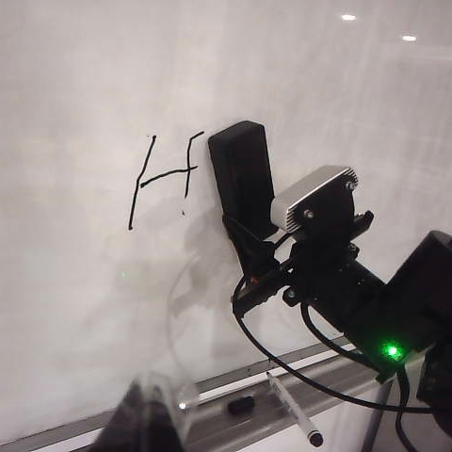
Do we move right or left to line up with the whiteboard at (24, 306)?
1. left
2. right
1
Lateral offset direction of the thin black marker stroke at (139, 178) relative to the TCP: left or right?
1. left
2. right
1
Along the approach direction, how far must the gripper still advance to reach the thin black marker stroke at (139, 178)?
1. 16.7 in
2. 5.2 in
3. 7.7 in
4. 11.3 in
4
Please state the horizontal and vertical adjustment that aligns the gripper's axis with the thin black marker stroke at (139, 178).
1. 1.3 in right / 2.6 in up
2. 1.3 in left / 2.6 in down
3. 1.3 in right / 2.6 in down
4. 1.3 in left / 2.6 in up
2
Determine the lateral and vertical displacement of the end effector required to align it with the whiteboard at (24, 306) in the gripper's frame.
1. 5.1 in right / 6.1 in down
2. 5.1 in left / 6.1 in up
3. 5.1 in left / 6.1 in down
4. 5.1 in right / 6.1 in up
3
